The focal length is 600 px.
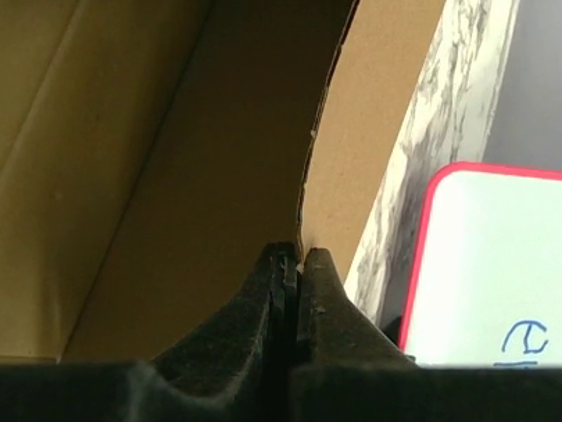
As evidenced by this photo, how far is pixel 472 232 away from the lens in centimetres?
42.6

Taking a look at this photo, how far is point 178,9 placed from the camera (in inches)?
8.15

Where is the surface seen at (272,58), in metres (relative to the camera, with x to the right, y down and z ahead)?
(-0.002, -0.047, 0.183)

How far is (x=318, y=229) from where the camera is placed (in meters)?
0.15

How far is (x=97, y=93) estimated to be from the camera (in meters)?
0.20

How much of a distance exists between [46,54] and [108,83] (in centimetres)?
2.4

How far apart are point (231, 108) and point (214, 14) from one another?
40 millimetres

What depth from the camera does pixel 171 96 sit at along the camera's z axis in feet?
0.71

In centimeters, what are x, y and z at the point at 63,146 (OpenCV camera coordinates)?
(-6.7, -2.0, 19.1)

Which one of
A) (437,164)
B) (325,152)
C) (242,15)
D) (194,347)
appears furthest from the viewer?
(437,164)

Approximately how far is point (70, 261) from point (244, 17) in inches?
3.90

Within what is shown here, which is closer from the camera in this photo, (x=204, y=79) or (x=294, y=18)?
(x=294, y=18)

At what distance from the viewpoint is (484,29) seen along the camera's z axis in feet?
1.57

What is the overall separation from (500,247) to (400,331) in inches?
3.75

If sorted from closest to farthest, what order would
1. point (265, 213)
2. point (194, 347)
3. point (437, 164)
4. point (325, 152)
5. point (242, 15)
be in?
1. point (194, 347)
2. point (325, 152)
3. point (265, 213)
4. point (242, 15)
5. point (437, 164)

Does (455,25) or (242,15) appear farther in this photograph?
(455,25)

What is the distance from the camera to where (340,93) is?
149 mm

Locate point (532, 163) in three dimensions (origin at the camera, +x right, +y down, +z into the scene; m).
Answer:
(0.248, -0.047, 0.576)

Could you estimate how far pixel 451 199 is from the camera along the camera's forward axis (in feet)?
1.37

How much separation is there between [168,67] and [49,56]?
0.04 m

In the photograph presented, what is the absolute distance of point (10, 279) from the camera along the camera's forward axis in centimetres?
18.9

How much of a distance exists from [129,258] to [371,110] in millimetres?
101
